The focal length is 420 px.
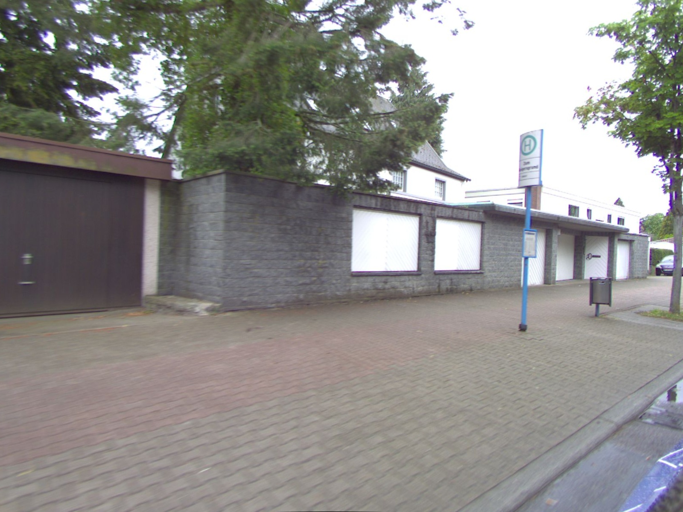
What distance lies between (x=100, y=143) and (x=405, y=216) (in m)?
6.84

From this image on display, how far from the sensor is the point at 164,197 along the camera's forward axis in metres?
8.33

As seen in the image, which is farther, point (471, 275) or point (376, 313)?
point (471, 275)

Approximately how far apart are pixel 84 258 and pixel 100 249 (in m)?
0.31

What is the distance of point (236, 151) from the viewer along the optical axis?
22.2ft

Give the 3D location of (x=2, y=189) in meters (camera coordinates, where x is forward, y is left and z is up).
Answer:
(6.61, 5.40, 1.02)

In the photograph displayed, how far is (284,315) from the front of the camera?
730cm

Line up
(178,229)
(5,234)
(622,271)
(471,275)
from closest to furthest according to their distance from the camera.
(5,234)
(178,229)
(471,275)
(622,271)

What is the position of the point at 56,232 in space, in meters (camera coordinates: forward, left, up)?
(7.12, 4.87, 0.38)

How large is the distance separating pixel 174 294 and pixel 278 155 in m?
3.52

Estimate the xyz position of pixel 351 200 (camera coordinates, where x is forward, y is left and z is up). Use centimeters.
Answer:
(921, -23, 116)

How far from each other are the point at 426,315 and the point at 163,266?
526cm

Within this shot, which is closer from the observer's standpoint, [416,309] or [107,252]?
[107,252]

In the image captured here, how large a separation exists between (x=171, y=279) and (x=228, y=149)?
3167mm

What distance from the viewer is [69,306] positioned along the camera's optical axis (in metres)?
7.29

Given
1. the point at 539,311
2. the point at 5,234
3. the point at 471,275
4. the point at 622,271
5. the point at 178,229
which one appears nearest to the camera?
the point at 5,234

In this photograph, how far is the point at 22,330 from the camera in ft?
18.7

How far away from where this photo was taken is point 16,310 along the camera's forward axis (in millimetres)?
6796

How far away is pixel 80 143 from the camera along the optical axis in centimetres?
862

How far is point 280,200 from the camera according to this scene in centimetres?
799

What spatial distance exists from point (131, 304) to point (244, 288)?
2315 mm

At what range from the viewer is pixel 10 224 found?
669cm

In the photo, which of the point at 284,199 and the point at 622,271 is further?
the point at 622,271
